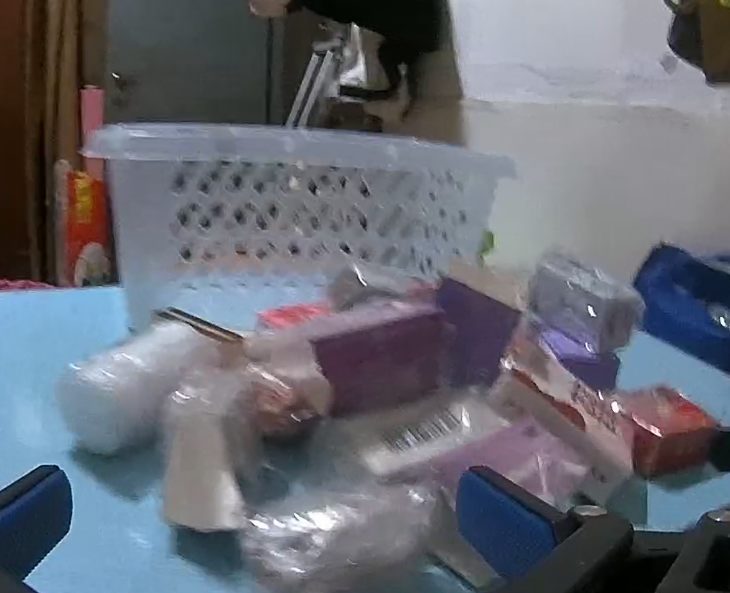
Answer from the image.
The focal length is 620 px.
Say whether the surface at (554, 366) is located less than 10 centimetres from the camera that shot this. True or false? false
what's the real distance the surface at (554, 366) to the surface at (177, 36)
Roughly is fine. Estimated: 256 centimetres.
How far back from the lens is the surface at (543, 207)? Roughly is fine. Maybe 115 centimetres.
Work out how far the surface at (527, 61) is from the camera's viewpoint. Roughly is fine. Somewhere near 114 centimetres.
Tell me: the surface at (177, 36) or the surface at (283, 510), which is nearer the camera? the surface at (283, 510)
How far does the camera sit from the surface at (71, 198)? Roughly is fine. About 227 centimetres from the camera.
Depth to the surface at (269, 585), please. Roughly is fine. Depth: 16 centimetres.
